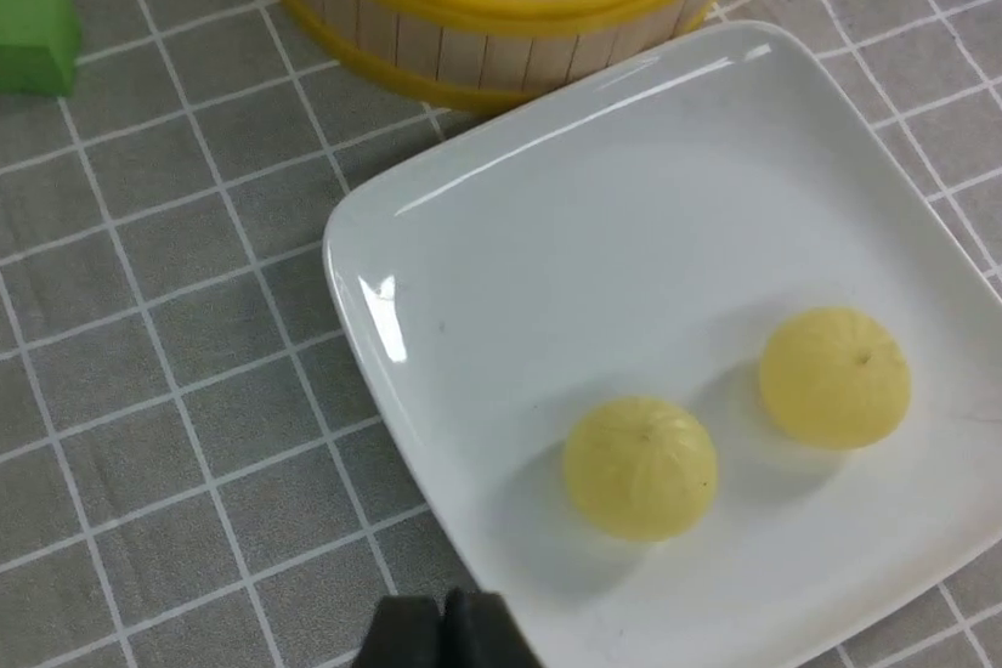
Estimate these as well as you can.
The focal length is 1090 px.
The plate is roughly 24.2 centimeters across.
